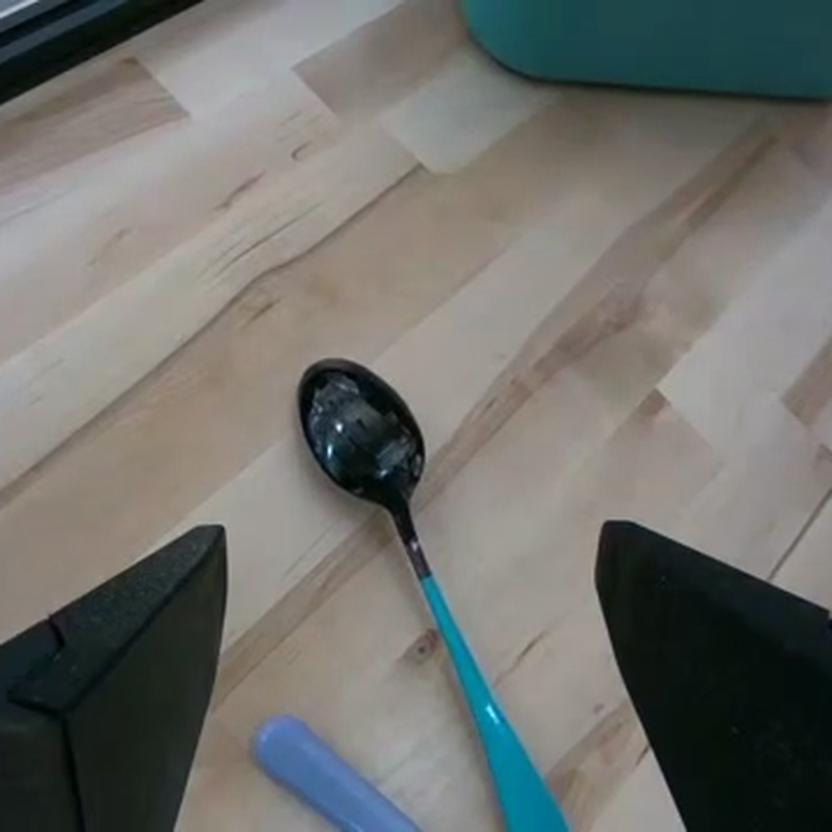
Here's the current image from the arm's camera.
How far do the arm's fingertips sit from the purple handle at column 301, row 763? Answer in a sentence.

The purple handle at column 301, row 763 is 16.3 cm away.

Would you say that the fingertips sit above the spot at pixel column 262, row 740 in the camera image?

Yes.

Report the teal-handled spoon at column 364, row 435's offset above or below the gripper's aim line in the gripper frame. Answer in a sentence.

Move 4.4 cm down.

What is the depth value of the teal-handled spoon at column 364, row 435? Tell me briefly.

Looks like 27.7 cm.

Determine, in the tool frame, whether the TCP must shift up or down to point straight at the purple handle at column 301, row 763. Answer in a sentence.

Go down.

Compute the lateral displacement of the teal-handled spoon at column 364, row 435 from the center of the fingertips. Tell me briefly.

Just about 0.4 cm left.

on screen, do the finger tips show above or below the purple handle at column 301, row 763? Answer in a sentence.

The finger tips appear above the purple handle at column 301, row 763 in the frame.

